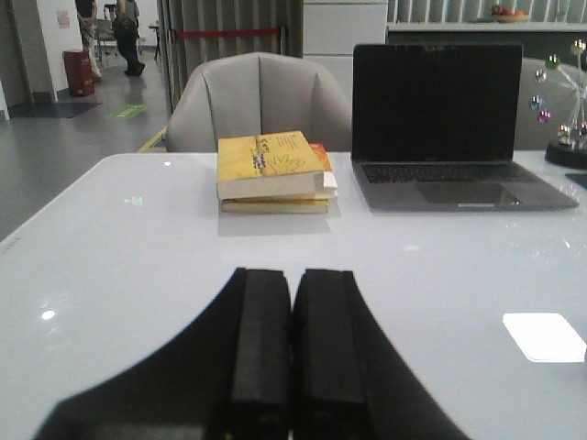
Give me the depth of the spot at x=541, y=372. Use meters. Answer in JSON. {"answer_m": 0.361}
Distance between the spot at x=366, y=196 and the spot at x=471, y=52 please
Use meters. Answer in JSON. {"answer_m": 0.349}
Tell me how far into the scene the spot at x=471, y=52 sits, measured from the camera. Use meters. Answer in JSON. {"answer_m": 0.803}
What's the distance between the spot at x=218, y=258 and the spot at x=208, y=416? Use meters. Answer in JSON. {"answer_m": 0.476}
